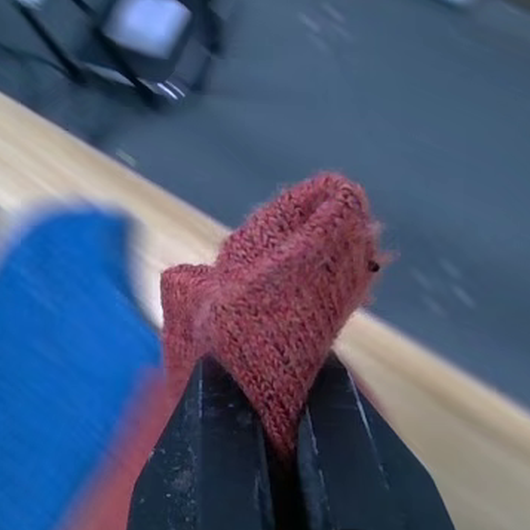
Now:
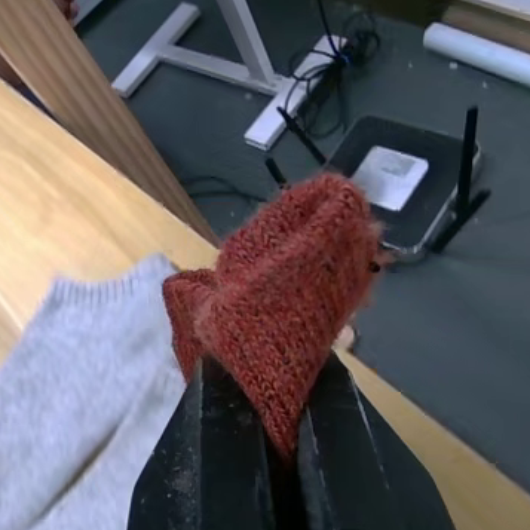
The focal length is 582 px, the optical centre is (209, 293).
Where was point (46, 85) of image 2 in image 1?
out of view
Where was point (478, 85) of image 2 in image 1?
out of view
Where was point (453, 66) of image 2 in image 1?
out of view
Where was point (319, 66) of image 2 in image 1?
out of view
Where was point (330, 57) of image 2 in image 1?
out of view
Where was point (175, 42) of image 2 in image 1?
out of view
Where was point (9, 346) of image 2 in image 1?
out of view
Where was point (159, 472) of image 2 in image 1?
on the gripper
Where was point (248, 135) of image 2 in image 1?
out of view
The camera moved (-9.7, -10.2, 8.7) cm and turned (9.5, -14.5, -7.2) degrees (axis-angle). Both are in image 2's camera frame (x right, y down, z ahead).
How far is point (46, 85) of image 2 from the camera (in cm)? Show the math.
Same point in image 1: out of view, so can't triangulate
Estimated depth ≈ 39.0 cm
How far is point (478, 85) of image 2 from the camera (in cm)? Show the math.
Same point in image 1: out of view, so can't triangulate
Estimated depth ≈ 104.6 cm
